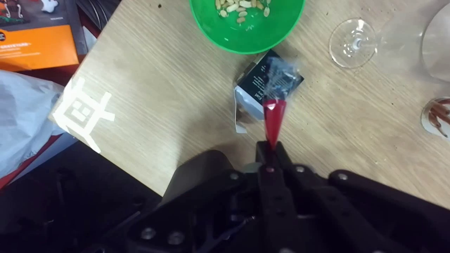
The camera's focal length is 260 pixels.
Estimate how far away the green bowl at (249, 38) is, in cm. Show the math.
Actual span ≈ 13.3 cm
Opposite edges: (198, 27), (294, 27)
Apparent span = 294 − 198 = 96 px
Distance = focal length × actual span / apparent span = 260 × 13.3 / 96 = 36.0 cm
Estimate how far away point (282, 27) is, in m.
0.38
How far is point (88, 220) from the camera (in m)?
1.27
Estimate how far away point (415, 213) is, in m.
0.10
